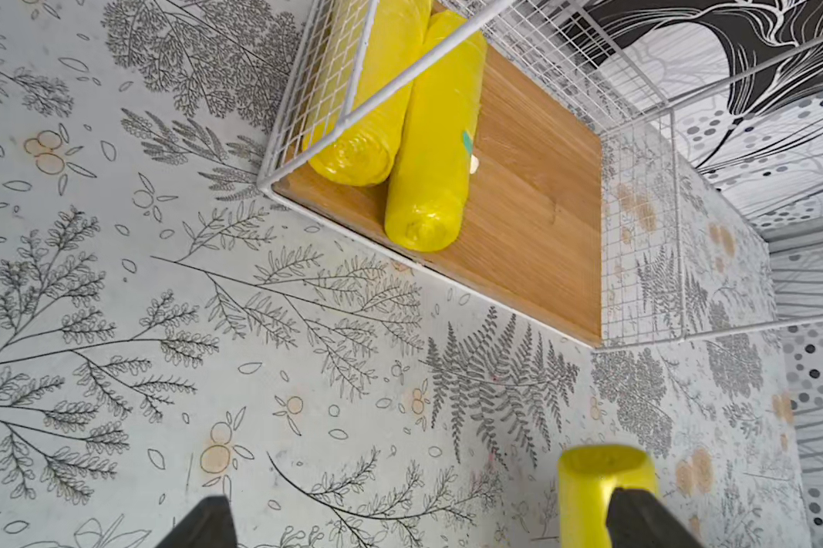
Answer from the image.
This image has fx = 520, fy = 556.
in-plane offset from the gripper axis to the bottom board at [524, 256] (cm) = right by 8 / down by 11
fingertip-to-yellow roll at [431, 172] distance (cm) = 20
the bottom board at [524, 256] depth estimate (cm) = 38
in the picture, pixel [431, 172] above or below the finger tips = above
